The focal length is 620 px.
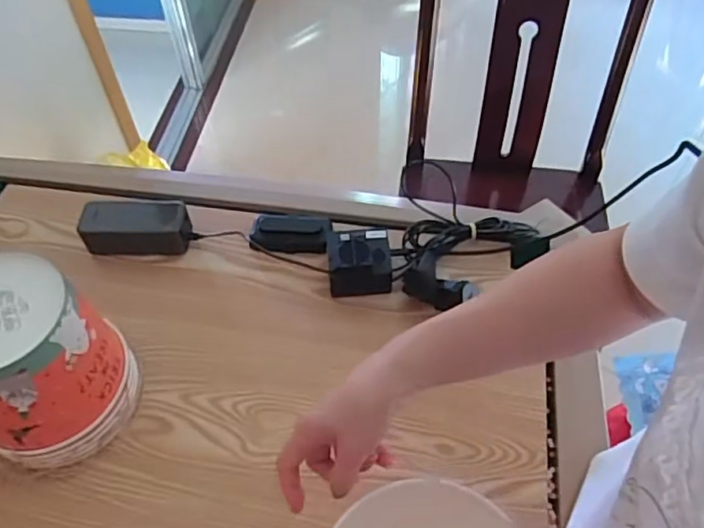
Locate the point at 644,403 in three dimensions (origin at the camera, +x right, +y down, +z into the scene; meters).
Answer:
(0.453, 0.217, 0.961)

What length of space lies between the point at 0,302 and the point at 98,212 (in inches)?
9.53

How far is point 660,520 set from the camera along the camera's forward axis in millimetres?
349

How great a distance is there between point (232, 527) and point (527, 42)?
1029mm

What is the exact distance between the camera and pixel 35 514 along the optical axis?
24.38 inches

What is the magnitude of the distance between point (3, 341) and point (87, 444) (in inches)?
6.05

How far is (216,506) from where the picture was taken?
62.2cm

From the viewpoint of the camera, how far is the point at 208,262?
2.667ft

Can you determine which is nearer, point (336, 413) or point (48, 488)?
point (336, 413)

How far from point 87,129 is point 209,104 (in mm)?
765

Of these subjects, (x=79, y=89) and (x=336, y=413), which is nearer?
(x=336, y=413)

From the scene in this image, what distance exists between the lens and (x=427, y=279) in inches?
28.68

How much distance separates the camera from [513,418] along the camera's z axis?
2.229 ft

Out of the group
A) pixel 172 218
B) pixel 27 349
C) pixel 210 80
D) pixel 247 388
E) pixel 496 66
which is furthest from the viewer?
pixel 210 80

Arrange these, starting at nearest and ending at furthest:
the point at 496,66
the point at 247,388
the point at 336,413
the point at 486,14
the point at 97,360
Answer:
the point at 336,413, the point at 97,360, the point at 247,388, the point at 496,66, the point at 486,14

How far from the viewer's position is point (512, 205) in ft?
4.791

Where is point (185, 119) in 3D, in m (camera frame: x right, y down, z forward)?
(-0.615, -0.535, 2.314)

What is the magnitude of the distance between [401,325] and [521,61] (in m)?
0.747

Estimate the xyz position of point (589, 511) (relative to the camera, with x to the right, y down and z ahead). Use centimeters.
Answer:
(21.7, 22.6, 56.8)

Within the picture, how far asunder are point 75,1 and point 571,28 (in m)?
1.158

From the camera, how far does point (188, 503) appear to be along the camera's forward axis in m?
0.624

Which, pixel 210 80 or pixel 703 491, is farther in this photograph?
pixel 210 80

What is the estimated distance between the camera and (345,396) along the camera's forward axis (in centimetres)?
45.4
